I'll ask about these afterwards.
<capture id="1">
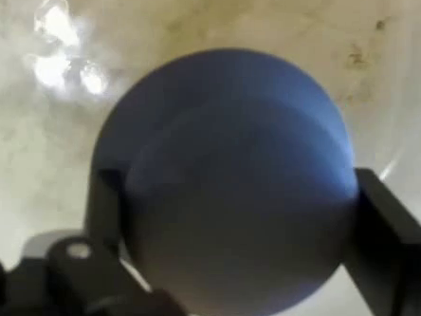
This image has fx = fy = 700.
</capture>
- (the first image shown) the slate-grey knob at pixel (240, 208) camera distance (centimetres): 15.0
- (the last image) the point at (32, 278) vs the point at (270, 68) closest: point at (32, 278)
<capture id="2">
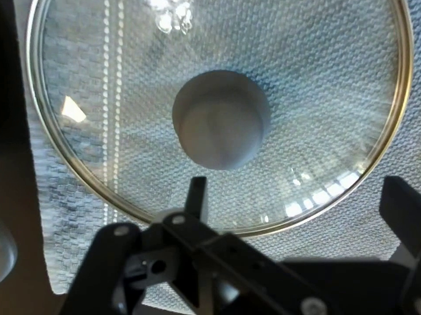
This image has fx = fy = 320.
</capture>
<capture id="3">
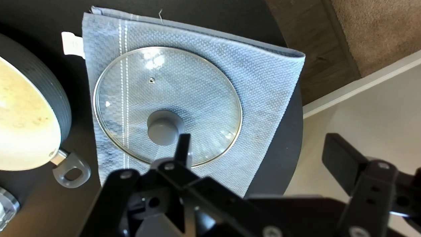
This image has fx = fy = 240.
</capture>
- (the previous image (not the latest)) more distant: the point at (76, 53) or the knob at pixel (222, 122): point at (76, 53)
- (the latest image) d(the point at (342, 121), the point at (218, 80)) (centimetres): 95.1
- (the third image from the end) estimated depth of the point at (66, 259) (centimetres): 11.9
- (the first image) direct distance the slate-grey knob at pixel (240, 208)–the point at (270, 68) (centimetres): 3.4
